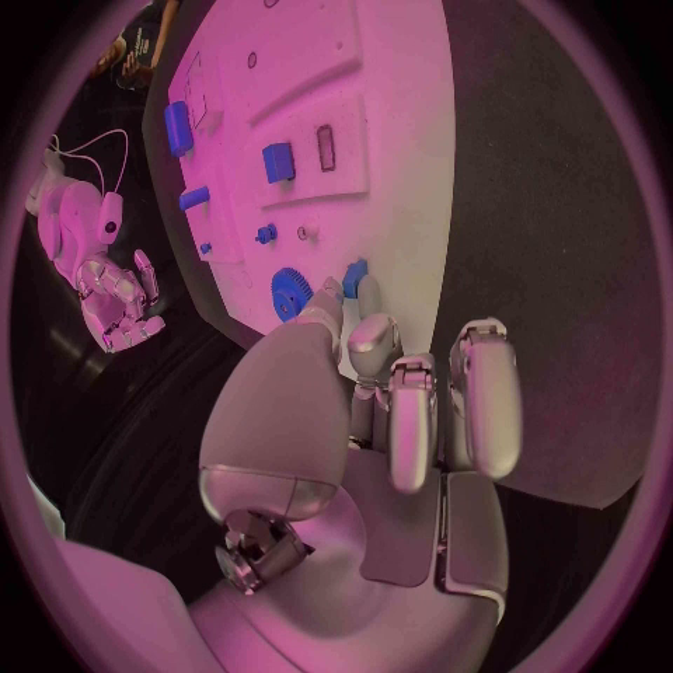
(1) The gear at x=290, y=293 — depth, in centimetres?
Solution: approximately 20.2cm
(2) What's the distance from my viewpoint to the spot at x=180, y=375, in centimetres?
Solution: approximately 68.8cm
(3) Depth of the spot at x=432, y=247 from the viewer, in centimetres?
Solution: approximately 12.0cm
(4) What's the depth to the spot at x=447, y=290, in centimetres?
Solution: approximately 13.1cm
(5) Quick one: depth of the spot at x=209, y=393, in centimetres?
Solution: approximately 62.0cm
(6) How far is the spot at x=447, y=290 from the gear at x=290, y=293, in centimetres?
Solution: approximately 15.3cm
